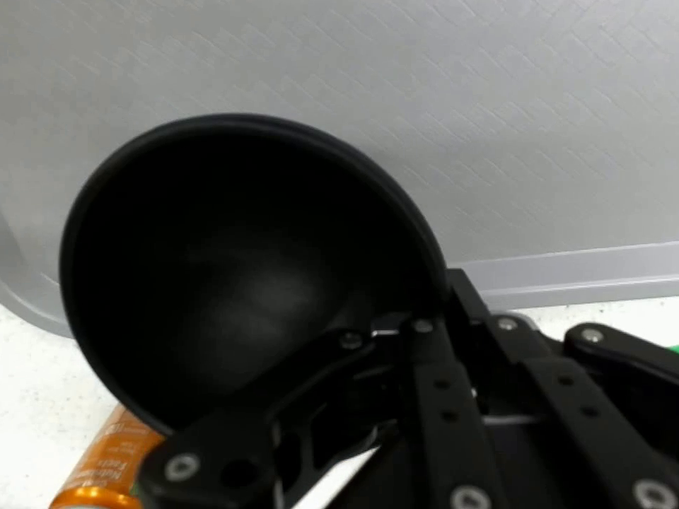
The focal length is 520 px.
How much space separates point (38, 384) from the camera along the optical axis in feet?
1.07

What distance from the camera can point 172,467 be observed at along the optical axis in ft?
0.28

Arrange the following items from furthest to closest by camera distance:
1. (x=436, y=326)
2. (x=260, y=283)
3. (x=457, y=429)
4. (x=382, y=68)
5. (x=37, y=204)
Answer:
1. (x=37, y=204)
2. (x=382, y=68)
3. (x=260, y=283)
4. (x=436, y=326)
5. (x=457, y=429)

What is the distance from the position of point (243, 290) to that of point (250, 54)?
0.10m

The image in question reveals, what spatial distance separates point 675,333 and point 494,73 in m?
0.17

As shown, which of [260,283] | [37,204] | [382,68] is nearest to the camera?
[260,283]

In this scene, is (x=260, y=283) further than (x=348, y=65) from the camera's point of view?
No

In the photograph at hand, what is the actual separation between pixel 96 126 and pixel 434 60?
0.16 metres

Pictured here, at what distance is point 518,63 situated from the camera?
21.2cm

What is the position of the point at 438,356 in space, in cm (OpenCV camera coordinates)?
(2.1, 2.2, 11.0)

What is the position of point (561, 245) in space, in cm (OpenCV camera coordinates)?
(10.7, -0.4, 24.9)

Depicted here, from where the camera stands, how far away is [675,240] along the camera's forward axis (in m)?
0.24

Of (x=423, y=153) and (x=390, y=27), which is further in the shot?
(x=423, y=153)

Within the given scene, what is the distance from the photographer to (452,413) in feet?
0.29

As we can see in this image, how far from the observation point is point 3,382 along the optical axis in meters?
0.33

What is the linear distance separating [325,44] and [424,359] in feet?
0.51

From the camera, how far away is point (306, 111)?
229 mm

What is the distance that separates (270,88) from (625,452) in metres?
0.20

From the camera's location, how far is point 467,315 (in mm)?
135

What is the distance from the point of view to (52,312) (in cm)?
28.1

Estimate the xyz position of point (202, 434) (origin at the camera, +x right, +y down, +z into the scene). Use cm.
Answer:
(-2.4, 3.2, 9.3)

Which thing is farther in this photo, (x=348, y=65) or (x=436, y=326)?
(x=348, y=65)

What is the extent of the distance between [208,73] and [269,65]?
2.8 centimetres
